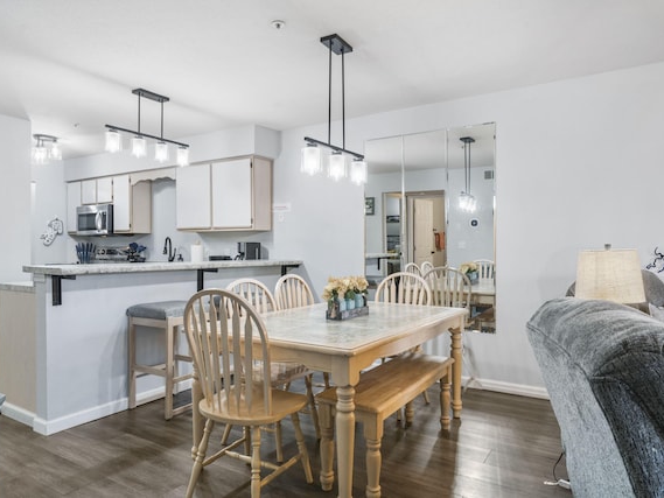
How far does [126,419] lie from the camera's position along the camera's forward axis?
10.3 feet

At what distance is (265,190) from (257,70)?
1770 millimetres

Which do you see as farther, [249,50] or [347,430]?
[249,50]

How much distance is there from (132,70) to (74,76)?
18.8 inches

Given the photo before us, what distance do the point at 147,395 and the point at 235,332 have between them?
2.02 metres

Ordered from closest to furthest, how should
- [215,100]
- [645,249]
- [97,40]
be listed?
[97,40], [645,249], [215,100]

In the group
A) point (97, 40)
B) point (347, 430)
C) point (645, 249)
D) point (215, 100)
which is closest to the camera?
point (347, 430)

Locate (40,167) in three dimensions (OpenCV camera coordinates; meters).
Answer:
(-3.99, -1.12, 6.36)

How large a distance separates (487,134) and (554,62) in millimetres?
774

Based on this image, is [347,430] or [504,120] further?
[504,120]

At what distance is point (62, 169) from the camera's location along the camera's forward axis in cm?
658

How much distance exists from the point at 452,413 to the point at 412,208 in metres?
1.85

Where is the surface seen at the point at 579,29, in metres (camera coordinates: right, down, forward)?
(1.42, -1.26, 2.72)

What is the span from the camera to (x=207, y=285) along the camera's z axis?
3.96 metres

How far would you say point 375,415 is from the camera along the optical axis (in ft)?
6.85

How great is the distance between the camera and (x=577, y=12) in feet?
8.24

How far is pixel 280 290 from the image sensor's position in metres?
3.34

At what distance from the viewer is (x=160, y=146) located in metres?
3.72

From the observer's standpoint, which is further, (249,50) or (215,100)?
(215,100)

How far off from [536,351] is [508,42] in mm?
2029

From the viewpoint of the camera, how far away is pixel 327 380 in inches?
121

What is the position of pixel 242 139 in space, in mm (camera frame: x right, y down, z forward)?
(-925, -1128, 4815)

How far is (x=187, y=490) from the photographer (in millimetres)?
2140
